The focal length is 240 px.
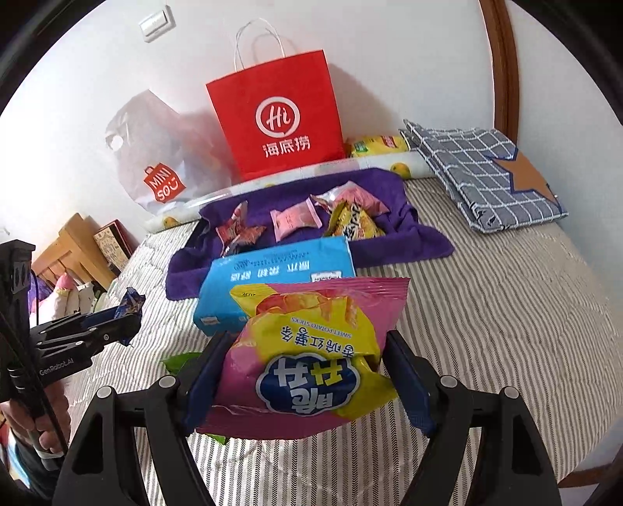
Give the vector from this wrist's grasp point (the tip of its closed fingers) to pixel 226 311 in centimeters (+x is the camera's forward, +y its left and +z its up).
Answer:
(7.4, 7.4, 0.0)

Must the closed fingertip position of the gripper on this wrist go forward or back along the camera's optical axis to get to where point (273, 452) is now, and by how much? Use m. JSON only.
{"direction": "forward", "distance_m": 0.027}

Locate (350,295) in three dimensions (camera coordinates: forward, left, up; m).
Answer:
(0.113, -0.020, -0.012)

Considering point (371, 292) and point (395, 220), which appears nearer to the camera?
point (371, 292)

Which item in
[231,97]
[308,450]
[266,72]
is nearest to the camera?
[308,450]

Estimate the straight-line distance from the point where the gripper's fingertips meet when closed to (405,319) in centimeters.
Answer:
13.3

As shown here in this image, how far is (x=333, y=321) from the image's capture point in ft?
0.309

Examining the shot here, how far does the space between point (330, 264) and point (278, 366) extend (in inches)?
5.47

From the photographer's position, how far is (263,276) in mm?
219

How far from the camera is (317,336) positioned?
88 millimetres

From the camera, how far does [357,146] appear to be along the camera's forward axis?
1.493 feet

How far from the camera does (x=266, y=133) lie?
40.9cm

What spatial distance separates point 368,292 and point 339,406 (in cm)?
5.7

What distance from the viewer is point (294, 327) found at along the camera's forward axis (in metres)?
0.090

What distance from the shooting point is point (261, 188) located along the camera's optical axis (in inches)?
16.85

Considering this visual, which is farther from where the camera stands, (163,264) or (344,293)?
(163,264)

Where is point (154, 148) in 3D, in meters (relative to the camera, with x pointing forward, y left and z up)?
(0.364, 0.310, 0.247)

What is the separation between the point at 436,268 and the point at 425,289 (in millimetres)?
37

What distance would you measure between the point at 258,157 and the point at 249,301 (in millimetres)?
423

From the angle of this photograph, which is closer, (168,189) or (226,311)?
(226,311)

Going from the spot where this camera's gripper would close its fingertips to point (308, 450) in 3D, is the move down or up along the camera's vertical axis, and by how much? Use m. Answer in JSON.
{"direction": "down", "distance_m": 0.109}

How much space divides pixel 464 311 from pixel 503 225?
15.9 cm

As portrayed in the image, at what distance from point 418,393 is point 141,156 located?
1.846 ft

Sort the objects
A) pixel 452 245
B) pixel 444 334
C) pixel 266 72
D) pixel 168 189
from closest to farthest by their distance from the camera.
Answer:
pixel 444 334 < pixel 452 245 < pixel 266 72 < pixel 168 189

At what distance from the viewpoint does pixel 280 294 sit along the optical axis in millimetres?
114

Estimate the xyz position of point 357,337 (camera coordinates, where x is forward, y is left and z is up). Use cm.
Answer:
(9.2, -2.0, -2.7)

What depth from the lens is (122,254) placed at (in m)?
0.704
